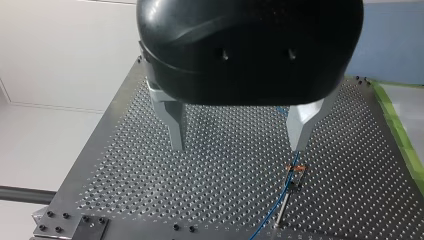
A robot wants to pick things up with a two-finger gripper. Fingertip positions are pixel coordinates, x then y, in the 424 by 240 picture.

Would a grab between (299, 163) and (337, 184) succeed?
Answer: No

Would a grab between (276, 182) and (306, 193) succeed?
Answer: No

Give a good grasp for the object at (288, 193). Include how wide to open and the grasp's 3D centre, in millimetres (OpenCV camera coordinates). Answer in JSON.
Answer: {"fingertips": [[280, 173], [309, 184]], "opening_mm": 51, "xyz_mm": [137, 86, 528]}

